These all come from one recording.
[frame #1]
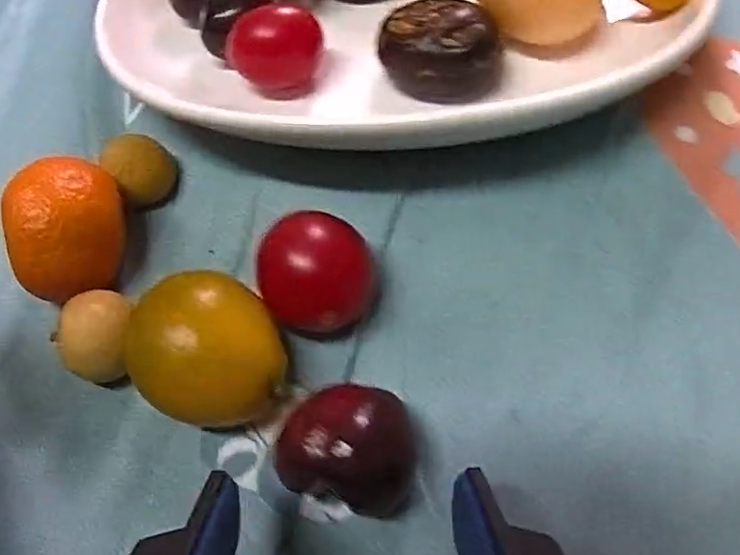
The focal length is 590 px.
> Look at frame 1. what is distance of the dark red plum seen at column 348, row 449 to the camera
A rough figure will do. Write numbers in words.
one hundred twenty-six millimetres
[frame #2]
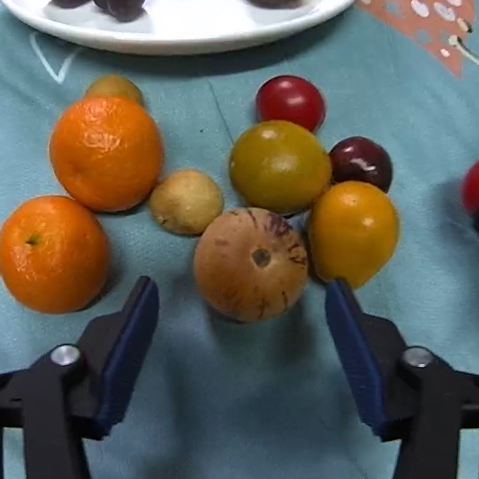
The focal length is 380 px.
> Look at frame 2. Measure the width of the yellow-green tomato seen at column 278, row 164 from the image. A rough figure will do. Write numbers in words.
thirty-eight millimetres
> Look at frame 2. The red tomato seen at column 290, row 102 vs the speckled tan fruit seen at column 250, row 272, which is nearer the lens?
the speckled tan fruit
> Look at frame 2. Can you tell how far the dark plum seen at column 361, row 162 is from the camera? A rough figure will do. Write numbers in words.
one hundred fifty-seven millimetres
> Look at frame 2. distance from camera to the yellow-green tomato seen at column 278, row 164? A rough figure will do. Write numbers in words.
one hundred thirty-eight millimetres
